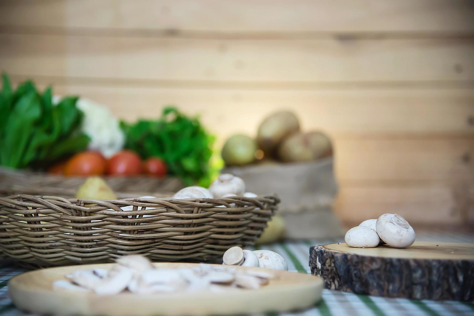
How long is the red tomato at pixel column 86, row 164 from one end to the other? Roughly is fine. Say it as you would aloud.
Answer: Seven centimetres
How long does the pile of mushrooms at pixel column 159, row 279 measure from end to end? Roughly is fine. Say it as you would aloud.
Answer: Twenty centimetres
